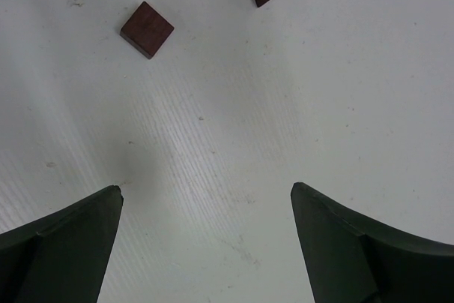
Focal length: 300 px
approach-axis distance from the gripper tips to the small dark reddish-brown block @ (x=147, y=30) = 13.3 centimeters.
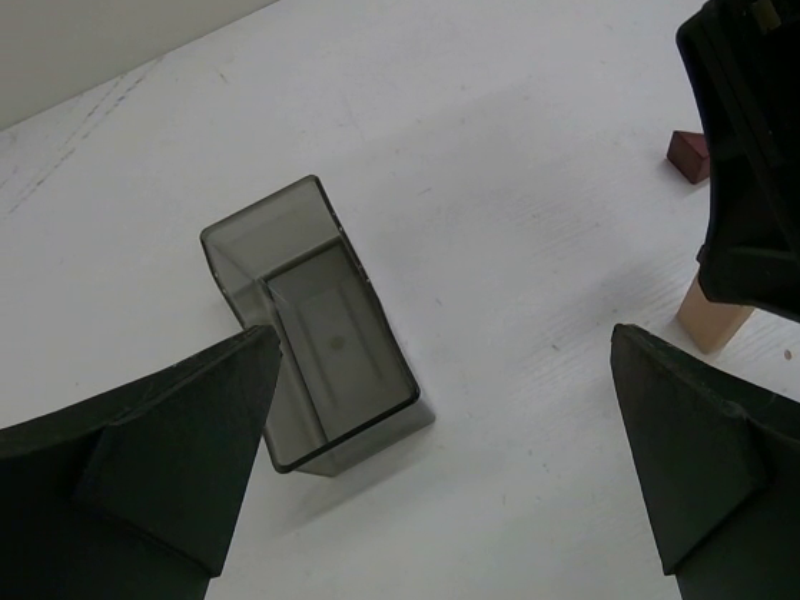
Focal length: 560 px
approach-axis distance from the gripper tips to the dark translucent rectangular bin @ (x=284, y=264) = 17.1 centimeters.
